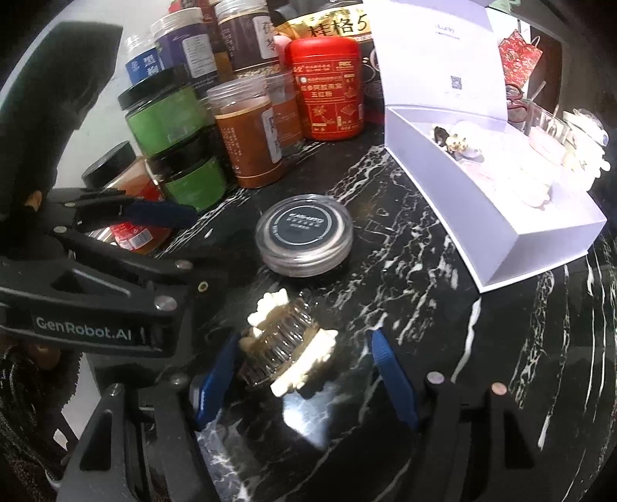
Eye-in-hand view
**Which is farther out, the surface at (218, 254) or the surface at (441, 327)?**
surface at (441, 327)

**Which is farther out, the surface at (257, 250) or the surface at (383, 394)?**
surface at (257, 250)

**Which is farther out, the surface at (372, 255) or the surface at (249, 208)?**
surface at (249, 208)

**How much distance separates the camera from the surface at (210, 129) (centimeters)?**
19.4

